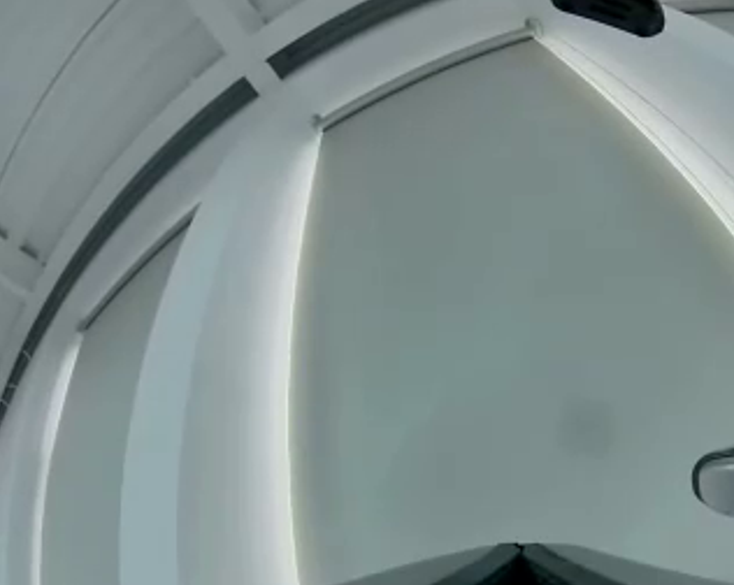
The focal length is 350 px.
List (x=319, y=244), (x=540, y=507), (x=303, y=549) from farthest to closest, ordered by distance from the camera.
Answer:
1. (x=319, y=244)
2. (x=303, y=549)
3. (x=540, y=507)

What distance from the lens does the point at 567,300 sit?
0.400 m

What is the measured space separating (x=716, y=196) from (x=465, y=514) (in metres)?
0.555

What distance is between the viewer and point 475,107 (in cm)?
79.7

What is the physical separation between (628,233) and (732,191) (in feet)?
0.559

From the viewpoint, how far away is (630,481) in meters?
0.246

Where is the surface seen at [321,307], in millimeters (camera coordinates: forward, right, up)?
(671, -82, -26)

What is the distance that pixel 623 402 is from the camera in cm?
29.3

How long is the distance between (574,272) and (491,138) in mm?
400

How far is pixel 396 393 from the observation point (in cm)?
47.7

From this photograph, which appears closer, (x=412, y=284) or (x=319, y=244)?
(x=412, y=284)

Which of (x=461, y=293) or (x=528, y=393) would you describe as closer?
(x=528, y=393)

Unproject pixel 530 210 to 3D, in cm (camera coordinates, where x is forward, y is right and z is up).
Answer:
(52.1, 24.6, 14.1)

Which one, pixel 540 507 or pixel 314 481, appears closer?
pixel 540 507

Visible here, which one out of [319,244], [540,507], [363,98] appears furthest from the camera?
[363,98]

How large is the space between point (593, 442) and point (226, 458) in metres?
0.467

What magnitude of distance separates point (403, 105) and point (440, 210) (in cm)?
52.5

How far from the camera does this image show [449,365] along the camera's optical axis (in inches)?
17.75

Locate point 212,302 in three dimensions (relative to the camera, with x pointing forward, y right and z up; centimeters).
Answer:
(61.5, -25.5, -1.1)

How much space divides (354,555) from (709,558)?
1.391 feet

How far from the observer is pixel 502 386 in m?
0.389

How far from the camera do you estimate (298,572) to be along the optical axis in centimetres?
41.8

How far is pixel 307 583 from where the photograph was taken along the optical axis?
403 millimetres
